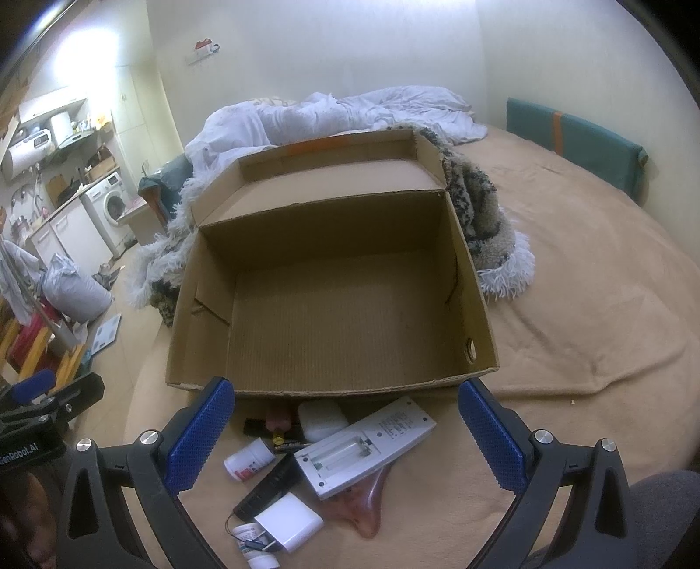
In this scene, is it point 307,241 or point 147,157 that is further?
point 147,157

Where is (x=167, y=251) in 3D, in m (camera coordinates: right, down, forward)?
(-0.310, -0.090, 0.381)

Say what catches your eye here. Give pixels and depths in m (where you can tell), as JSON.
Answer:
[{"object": "white remote", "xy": [368, 447], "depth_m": 0.201}, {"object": "teal cushion", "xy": [573, 136]}, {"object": "open empty cardboard box", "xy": [333, 307], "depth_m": 0.321}, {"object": "white pill bottle", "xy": [250, 460], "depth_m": 0.210}, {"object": "white charger", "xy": [289, 525], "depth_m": 0.157}, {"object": "black bar", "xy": [269, 486], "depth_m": 0.198}]

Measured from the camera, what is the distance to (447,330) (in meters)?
0.283

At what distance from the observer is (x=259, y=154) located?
37.2 centimetres

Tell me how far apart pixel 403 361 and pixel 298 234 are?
184 millimetres

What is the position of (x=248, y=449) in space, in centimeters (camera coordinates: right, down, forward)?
(-9.6, 14.0, 21.8)

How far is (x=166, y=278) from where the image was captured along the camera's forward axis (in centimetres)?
33.5

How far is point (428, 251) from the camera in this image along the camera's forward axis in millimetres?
333

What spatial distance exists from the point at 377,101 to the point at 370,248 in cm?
143.7

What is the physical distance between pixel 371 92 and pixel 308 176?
1.414 meters

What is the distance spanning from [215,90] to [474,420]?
1.922 m

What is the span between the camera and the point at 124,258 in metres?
1.894

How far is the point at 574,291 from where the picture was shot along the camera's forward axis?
0.297 metres

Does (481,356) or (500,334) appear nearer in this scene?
(481,356)

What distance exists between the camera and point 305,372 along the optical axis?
11.30 inches

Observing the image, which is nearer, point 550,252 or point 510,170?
point 550,252

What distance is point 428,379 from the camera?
260 mm
